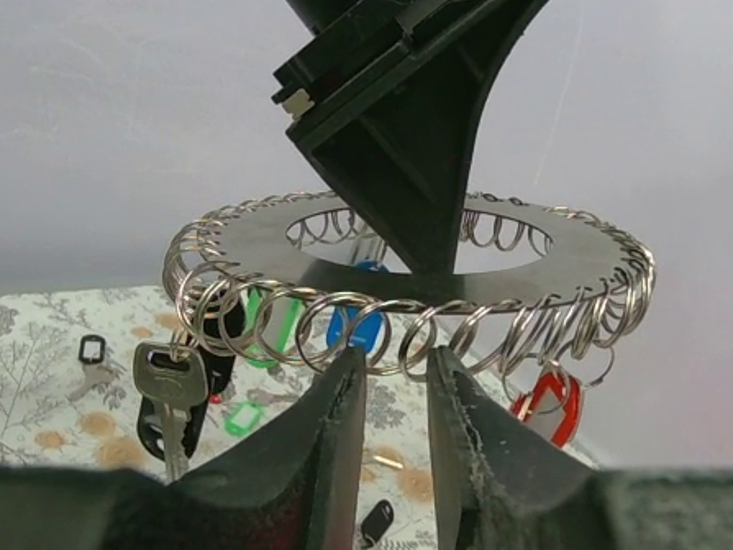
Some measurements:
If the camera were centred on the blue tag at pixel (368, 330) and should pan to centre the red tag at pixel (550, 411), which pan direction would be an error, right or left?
left
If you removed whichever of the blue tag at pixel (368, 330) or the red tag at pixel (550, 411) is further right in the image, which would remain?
the blue tag
